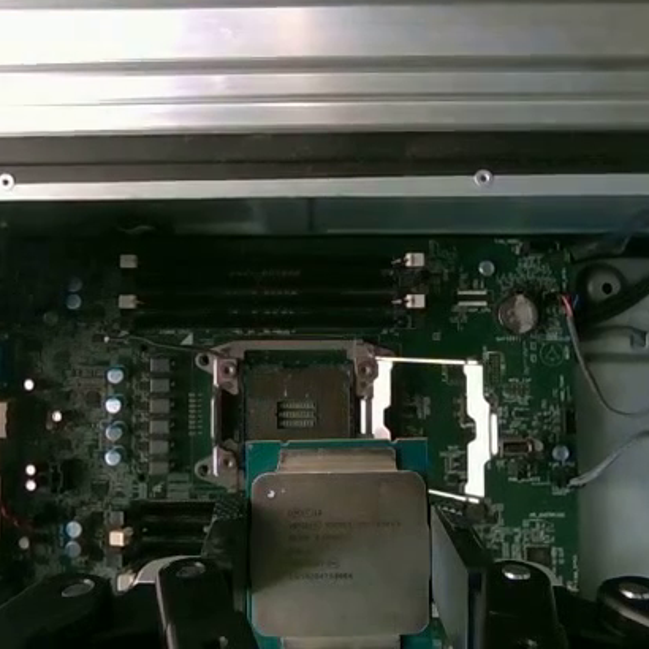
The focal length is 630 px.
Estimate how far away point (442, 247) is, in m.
0.328
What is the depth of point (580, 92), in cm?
34.4
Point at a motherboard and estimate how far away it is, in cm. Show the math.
Location: (141, 355)
Edges: (10, 413), (573, 409)
Size in pixels = sqrt((573 - 10)**2 + (413 - 409)**2) = 563 px
Real size ~ 28.4 cm
Depth = focal length * real size / size in pixels = 630 * 28.4 / 563 = 31.8 cm
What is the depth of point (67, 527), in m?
0.311
